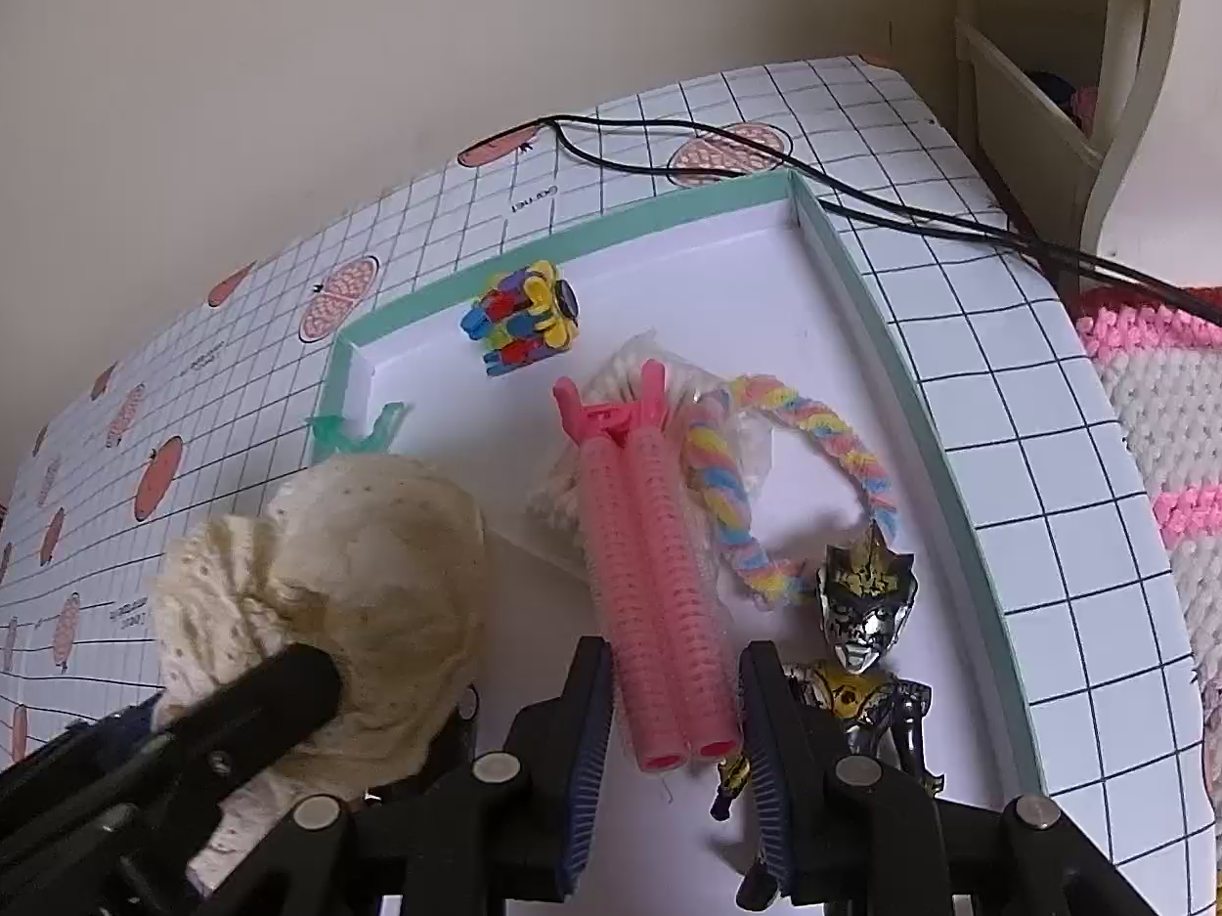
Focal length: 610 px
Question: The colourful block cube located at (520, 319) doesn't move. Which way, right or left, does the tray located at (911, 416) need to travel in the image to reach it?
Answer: Left.

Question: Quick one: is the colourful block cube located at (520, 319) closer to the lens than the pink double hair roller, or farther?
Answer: Farther.

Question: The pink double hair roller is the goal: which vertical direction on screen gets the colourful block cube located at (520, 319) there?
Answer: Down.

